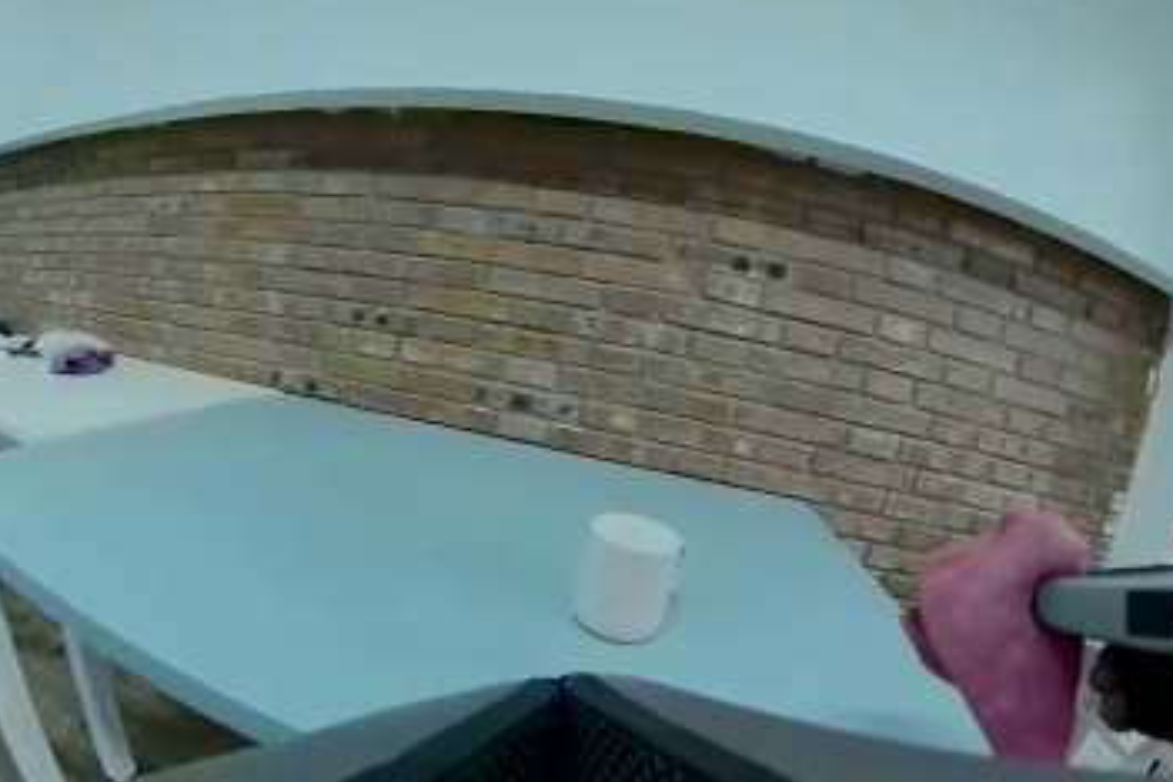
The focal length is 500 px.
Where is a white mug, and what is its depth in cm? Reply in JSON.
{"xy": [626, 576], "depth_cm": 38.2}
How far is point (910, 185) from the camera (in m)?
0.741
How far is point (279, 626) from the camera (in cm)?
33.3
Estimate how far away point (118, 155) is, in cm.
107.5
